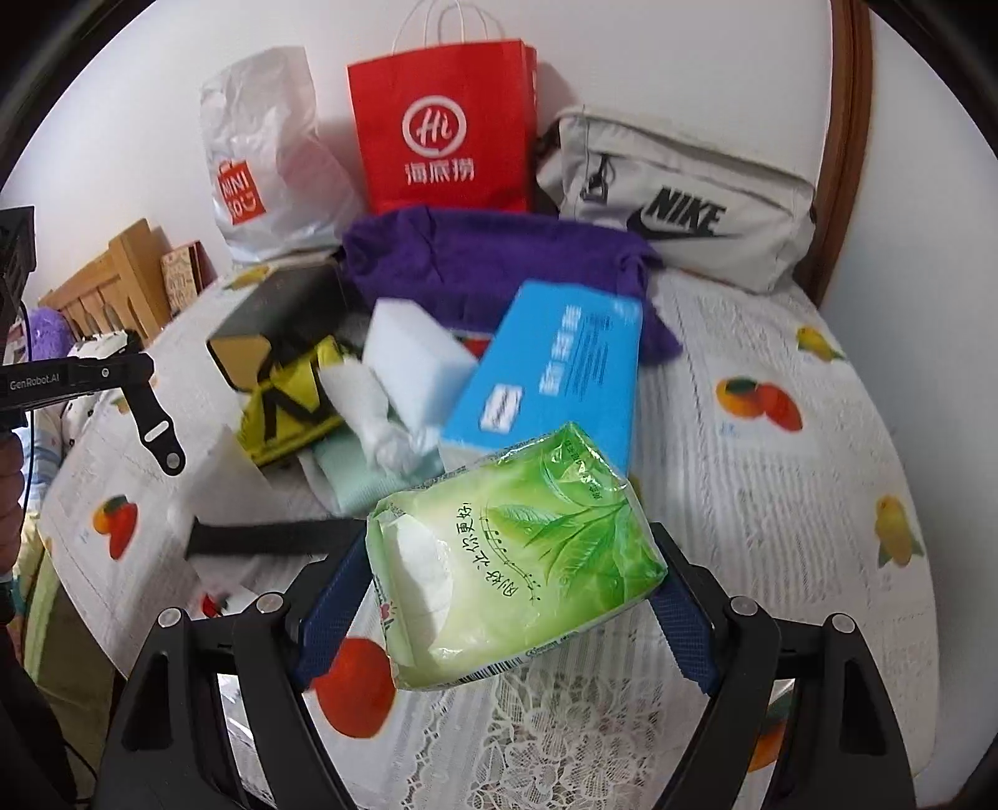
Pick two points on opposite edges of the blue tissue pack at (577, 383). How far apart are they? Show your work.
True span ≈ 8.3 cm
Opposite edges: (473, 374), (634, 389)
Span in the image = √((634 - 473)² + (389 - 374)²) = 162 px
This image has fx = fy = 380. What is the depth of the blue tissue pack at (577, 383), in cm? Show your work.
Depth = focal length × true span / span in the image = 380 × 8.3 / 162 = 19.5 cm
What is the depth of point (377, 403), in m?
0.21
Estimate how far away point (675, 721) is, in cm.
12.4
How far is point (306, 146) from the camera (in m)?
0.36
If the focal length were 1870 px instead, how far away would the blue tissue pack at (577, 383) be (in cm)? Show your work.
Depth = focal length × true span / span in the image = 1870 × 8.3 / 162 = 95.8 cm
